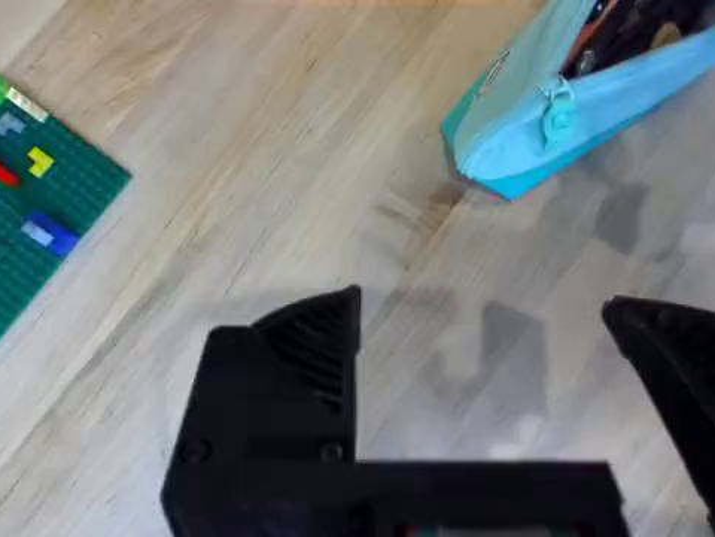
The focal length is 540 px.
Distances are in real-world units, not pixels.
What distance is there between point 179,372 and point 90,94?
212 millimetres

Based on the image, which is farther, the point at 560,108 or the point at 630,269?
the point at 630,269

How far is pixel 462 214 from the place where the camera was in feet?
1.27

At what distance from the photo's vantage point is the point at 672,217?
0.39 meters

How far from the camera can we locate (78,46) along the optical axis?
40.3 centimetres

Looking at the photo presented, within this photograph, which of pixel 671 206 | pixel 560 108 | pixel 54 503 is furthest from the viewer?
pixel 671 206

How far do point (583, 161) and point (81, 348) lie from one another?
0.38 metres

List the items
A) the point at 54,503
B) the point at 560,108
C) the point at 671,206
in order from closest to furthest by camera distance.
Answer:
the point at 560,108, the point at 54,503, the point at 671,206

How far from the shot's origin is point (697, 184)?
394 mm

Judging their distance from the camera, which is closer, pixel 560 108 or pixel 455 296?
pixel 560 108

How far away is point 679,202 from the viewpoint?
392mm

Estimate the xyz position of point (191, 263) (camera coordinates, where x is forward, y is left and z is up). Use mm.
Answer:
(382, 116, 4)

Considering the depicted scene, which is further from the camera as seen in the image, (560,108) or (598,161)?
(598,161)

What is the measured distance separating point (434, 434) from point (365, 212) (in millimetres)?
161

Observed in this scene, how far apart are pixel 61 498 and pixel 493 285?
0.33 m

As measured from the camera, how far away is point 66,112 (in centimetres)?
39.7

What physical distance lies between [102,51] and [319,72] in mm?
160

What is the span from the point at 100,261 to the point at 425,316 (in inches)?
9.07

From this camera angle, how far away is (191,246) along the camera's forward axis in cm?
38.3

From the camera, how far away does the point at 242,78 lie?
1.313ft

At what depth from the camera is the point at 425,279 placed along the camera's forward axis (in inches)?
15.03

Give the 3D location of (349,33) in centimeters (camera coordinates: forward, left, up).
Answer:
(40.6, 0.6, 17.4)

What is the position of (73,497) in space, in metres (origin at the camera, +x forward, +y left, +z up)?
(0.361, 0.188, -0.152)
